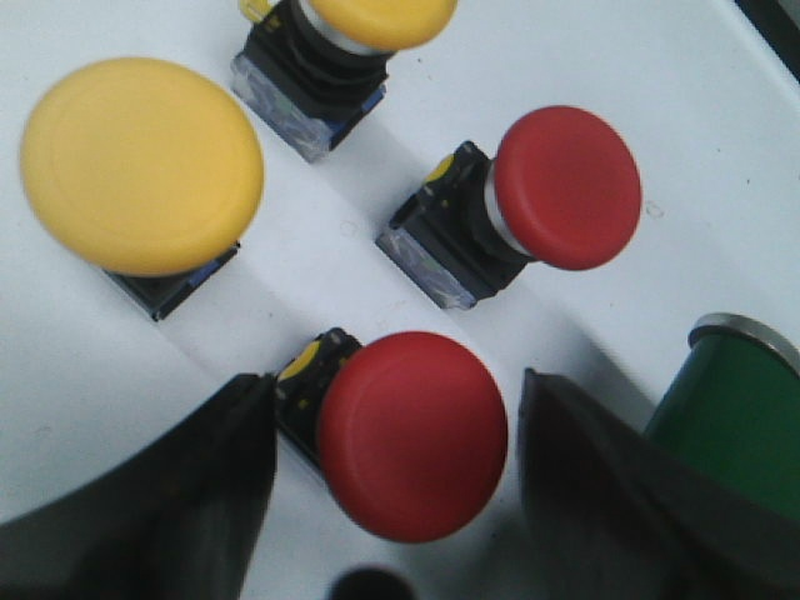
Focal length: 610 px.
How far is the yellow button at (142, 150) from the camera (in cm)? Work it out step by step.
Actual size ~ 3.7 cm
Endpoints: (142, 59), (142, 275)
Apparent size = 275 - 59 = 216 px
Depth = focal length * actual size / apparent size = 610 * 3.7 / 216 = 10.4 cm
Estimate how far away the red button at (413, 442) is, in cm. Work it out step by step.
Actual size ~ 3.8 cm
Endpoints: (413, 333), (413, 541)
Apparent size = 541 - 333 = 208 px
Depth = focal length * actual size / apparent size = 610 * 3.8 / 208 = 11.1 cm
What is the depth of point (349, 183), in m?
0.20
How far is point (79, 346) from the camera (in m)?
0.16
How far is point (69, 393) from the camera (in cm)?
15.9
